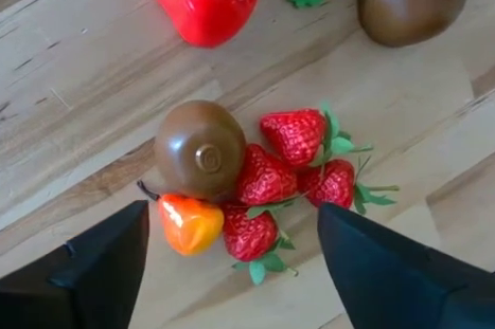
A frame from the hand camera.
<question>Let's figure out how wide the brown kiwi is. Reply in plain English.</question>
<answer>The breadth of the brown kiwi is about 1.7 inches.</answer>
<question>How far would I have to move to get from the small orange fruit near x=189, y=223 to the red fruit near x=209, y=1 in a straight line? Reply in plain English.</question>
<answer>Measured in 3D, the distance from the small orange fruit near x=189, y=223 to the red fruit near x=209, y=1 is 4.2 inches.</answer>
